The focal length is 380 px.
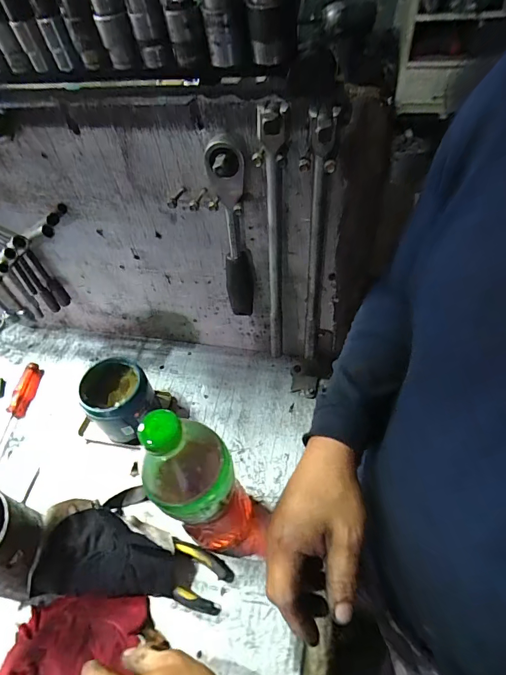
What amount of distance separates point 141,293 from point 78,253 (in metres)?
0.104

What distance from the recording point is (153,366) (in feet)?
2.148

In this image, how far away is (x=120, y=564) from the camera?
0.425 m

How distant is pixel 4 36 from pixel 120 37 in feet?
0.388

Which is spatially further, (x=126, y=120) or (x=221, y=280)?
(x=221, y=280)

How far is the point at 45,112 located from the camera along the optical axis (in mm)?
391

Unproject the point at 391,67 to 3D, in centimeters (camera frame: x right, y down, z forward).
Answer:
(81.8, -159.3, 224.9)

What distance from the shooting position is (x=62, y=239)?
538mm

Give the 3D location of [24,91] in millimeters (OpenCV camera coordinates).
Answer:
(-232, -250, 389)

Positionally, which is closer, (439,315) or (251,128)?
(439,315)

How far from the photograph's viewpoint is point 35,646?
406 mm

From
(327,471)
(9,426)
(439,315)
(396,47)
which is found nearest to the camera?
(439,315)

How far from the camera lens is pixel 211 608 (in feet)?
1.392

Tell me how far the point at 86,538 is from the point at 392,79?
2.854m

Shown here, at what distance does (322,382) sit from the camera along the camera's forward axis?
60.3 cm

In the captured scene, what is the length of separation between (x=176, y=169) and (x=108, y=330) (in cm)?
38.7

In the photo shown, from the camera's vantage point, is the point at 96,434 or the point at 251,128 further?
the point at 96,434

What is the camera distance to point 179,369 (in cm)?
64.6

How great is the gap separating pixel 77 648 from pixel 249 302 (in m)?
0.437

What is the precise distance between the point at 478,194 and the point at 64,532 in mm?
534

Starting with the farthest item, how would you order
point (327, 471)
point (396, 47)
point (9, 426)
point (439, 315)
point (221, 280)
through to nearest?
1. point (396, 47)
2. point (9, 426)
3. point (221, 280)
4. point (327, 471)
5. point (439, 315)

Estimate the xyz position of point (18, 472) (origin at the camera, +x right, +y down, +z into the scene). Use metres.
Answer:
(-0.342, 0.198, 0.557)

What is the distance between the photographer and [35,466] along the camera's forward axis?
22.20 inches
